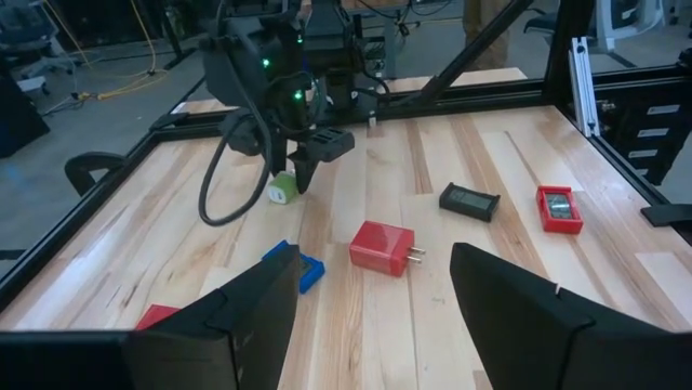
will need to grip the red block at (381, 245), how wide is it
[cm] Return JSON.
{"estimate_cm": 6.0}
the depth at the red block at (381, 245) in cm? Return JSON.
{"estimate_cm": 36.5}
